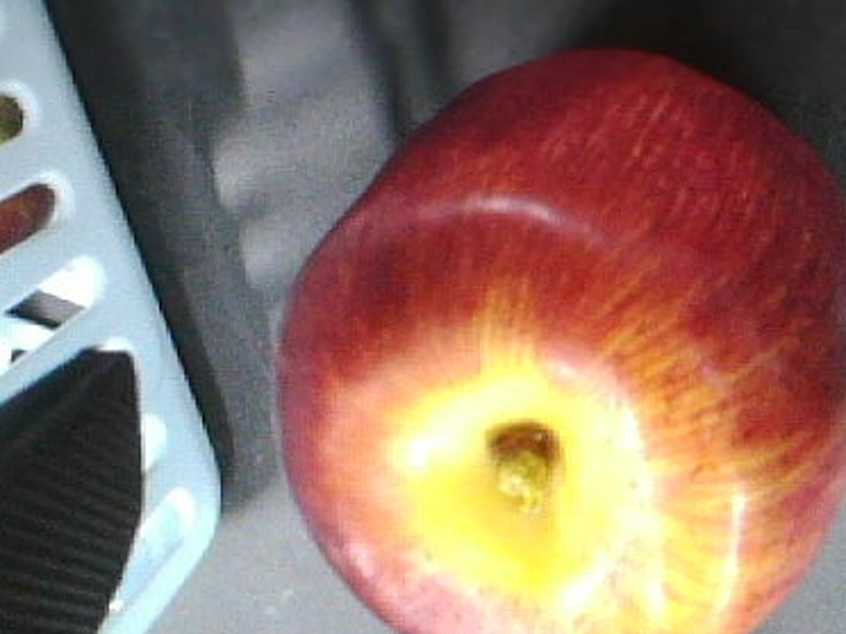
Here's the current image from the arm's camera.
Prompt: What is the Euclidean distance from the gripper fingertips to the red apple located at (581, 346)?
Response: 1.2 cm.

